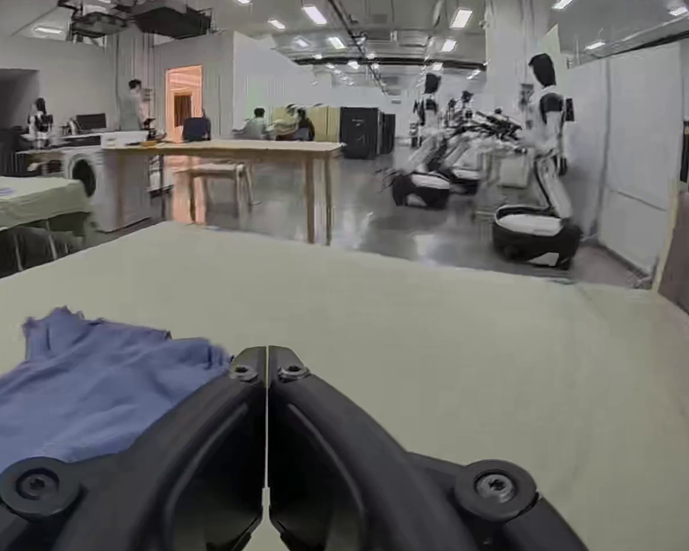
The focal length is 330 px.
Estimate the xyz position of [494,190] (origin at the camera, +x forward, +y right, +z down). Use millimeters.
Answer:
(4052, 2003, -1014)

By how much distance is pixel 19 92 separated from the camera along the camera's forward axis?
3697 millimetres

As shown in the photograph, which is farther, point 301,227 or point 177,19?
point 177,19

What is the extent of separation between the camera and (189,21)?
190.89 inches

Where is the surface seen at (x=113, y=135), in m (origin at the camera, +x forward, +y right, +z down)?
(2.012, -1.807, -1.069)

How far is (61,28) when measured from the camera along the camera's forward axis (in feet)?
12.14

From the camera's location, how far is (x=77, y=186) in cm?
148.6

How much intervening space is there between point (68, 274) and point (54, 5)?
7.43 m

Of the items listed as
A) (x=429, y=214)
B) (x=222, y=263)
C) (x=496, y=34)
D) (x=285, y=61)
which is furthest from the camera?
(x=285, y=61)

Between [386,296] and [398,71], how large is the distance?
8044 mm

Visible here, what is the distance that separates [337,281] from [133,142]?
88.16 inches

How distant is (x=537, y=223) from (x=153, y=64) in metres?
8.32

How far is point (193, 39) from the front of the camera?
219.42 inches

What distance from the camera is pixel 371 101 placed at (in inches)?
293.40

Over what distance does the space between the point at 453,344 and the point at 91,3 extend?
8.08 metres

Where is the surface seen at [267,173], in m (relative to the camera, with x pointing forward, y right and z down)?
(6.141, -1.473, -1.981)

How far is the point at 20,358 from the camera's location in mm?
412

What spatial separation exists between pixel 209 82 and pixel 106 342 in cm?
739.8

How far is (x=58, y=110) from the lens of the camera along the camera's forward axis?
4442mm

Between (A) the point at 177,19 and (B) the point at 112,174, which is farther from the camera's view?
(A) the point at 177,19

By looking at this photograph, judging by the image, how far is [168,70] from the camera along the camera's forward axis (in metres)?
6.01

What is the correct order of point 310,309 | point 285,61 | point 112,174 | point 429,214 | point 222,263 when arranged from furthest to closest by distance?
point 285,61
point 429,214
point 112,174
point 222,263
point 310,309
